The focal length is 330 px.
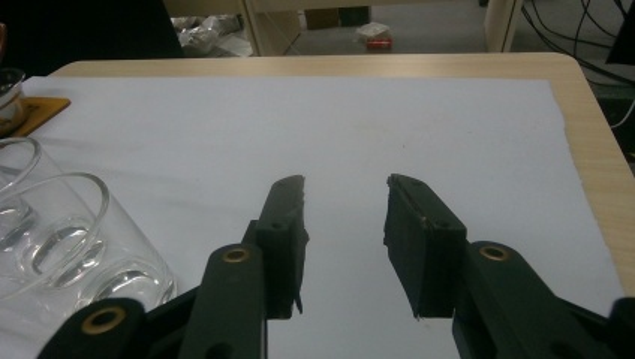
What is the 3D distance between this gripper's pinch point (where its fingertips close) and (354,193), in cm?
13.0

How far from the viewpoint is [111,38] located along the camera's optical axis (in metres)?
1.248

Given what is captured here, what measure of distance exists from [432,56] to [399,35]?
1758mm

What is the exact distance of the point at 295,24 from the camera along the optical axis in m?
2.103

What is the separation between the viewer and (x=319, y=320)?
180 millimetres

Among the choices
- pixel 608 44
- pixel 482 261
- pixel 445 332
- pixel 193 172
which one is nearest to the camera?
pixel 482 261

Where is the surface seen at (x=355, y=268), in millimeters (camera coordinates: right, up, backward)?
(23, -54, -199)

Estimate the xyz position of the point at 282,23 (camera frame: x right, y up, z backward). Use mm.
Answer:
(-211, 943, -1948)

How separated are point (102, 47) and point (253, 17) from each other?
73.1 cm

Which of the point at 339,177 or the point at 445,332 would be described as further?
the point at 339,177

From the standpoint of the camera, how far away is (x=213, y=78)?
1.348 feet

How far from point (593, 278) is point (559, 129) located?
0.430 ft

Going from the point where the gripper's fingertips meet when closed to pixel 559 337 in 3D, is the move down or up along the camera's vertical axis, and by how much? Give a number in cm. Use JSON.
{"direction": "down", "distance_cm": 1.7}

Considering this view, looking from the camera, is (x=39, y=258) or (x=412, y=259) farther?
(x=39, y=258)

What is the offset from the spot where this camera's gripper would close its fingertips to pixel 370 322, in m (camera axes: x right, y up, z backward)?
(0.020, -0.071, -0.063)

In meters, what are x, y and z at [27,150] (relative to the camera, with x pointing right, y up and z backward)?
(-0.184, 0.019, -0.205)

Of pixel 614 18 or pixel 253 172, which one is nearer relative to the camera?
pixel 253 172

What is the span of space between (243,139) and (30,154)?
0.154 metres

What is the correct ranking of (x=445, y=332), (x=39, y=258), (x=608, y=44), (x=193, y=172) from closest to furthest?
(x=445, y=332), (x=39, y=258), (x=193, y=172), (x=608, y=44)

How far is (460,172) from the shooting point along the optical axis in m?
0.240

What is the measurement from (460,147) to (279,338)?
193 millimetres

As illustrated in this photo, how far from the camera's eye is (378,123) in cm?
29.5

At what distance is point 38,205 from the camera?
18.1 cm

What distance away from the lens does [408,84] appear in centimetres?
33.2

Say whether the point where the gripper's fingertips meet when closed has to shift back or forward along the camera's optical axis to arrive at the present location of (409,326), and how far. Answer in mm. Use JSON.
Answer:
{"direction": "forward", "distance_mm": 59}

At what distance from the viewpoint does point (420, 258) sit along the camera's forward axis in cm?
7.5

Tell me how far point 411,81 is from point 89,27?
1324mm
